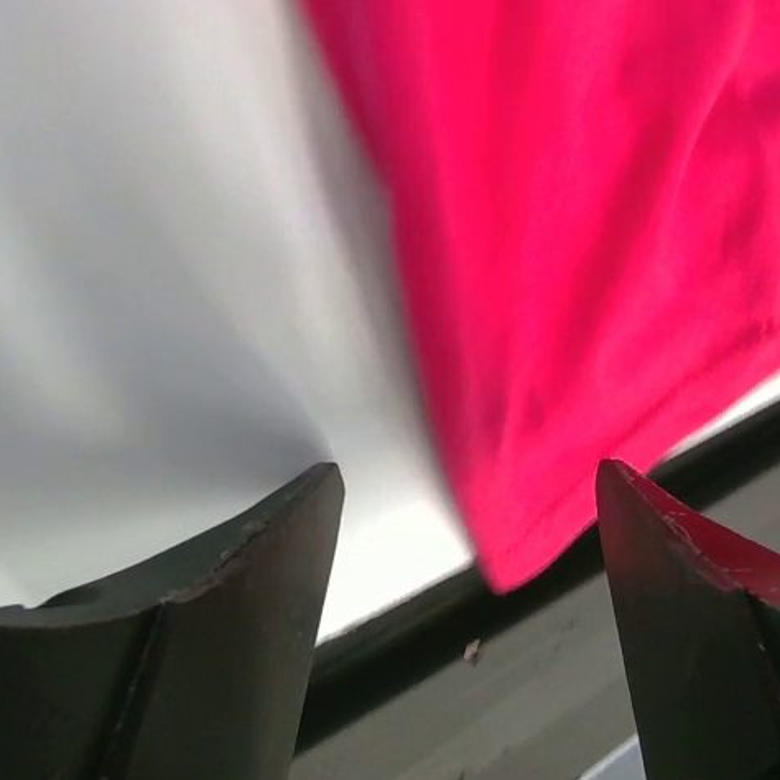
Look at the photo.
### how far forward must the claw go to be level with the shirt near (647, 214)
5.6 cm

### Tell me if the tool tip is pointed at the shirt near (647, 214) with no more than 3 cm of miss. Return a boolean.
false

